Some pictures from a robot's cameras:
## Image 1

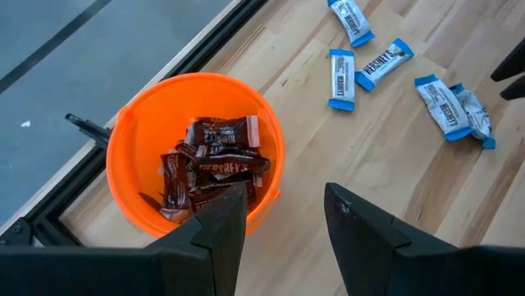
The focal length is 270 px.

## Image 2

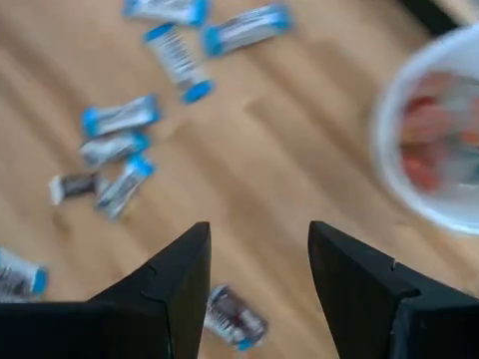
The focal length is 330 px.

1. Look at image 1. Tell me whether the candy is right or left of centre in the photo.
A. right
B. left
A
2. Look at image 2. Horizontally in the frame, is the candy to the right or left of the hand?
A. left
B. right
A
